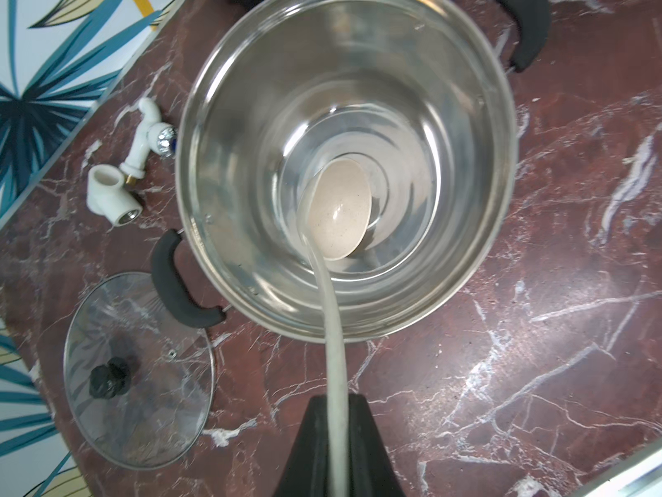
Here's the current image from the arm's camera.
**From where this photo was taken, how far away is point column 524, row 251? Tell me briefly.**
Looking through the camera, point column 524, row 251 is about 28.1 cm away.

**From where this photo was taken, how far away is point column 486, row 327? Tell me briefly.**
Looking through the camera, point column 486, row 327 is about 28.8 cm away.

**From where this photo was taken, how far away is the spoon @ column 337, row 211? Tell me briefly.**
Looking through the camera, the spoon @ column 337, row 211 is about 26.0 cm away.

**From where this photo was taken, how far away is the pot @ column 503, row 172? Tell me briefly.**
Looking through the camera, the pot @ column 503, row 172 is about 18.4 cm away.

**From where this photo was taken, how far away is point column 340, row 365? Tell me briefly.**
Looking through the camera, point column 340, row 365 is about 9.7 cm away.

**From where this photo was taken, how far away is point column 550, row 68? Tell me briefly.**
Looking through the camera, point column 550, row 68 is about 27.9 cm away.

